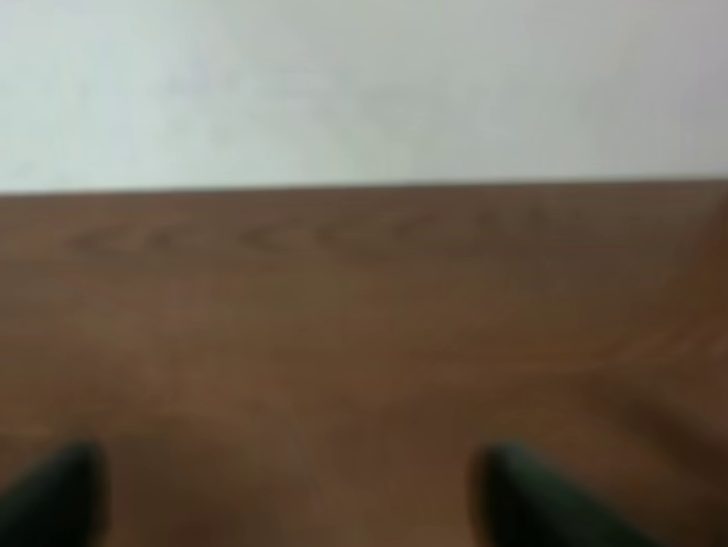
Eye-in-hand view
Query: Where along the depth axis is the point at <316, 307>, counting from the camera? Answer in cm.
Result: About 66.0 cm from the camera.
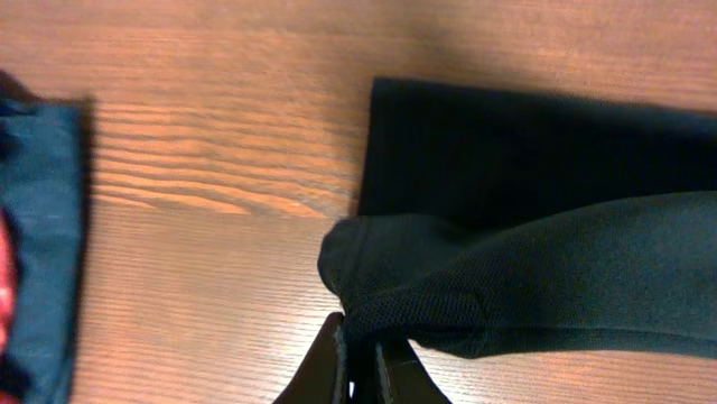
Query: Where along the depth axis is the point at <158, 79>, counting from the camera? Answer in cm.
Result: About 29.0 cm from the camera.
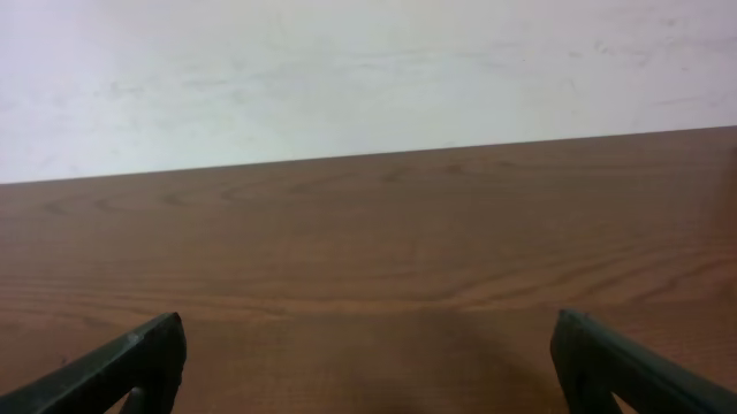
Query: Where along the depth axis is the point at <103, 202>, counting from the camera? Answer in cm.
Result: About 56.3 cm from the camera.
